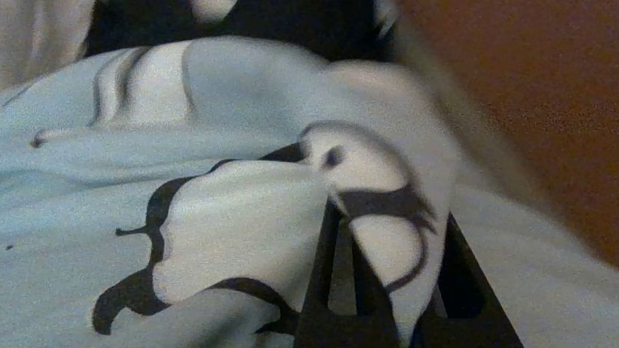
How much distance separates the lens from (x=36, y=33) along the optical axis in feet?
2.51

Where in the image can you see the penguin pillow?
(59,236)

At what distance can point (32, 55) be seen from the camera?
73.7 cm

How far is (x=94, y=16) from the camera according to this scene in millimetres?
802

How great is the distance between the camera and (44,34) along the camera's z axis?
2.567ft

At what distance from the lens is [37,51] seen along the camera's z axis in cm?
75.4

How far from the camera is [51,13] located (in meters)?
0.81
